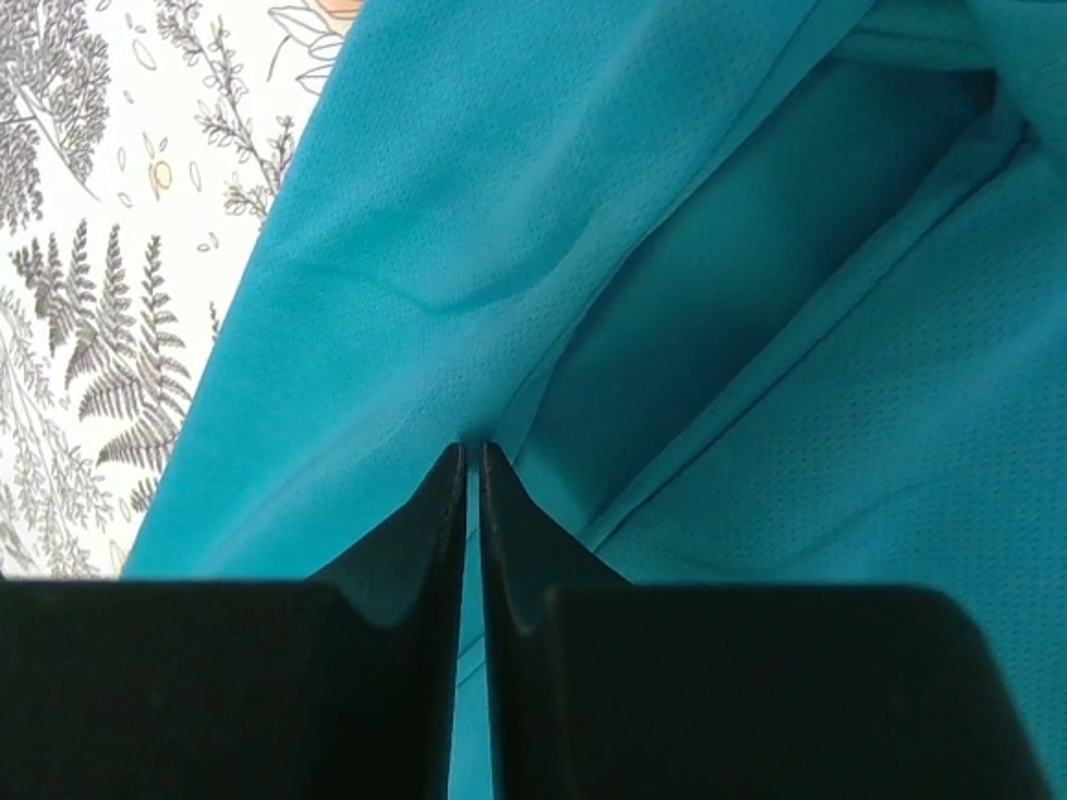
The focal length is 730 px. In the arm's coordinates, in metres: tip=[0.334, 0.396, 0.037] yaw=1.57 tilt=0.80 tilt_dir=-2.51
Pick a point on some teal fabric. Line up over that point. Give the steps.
Teal fabric: pixel (680, 209)
Going straight down, the gripper lands at: (500, 441)
Error right in the image ≈ 0.036 m
Error up in the image ≈ 0.051 m
Image right, in the arm's axes = (cos(yaw), sin(yaw)) = (cos(1.57), sin(1.57)) = (0.001, 1.000)
Image up, in the arm's axes = (-sin(yaw), cos(yaw)) = (-1.000, 0.001)
Move = error right · image right + error up · image up = 0.036 · (0.001, 1.000) + 0.051 · (-1.000, 0.001) = (-0.051, 0.036) m
Target = tip + move = (0.334, 0.396) + (-0.051, 0.036) = (0.283, 0.432) m
Distance to move = √((-0.051)² + 0.036²) = 0.062 m
Already lined up (within 0.02 m)? 0.062 ≥ 0.02, so no
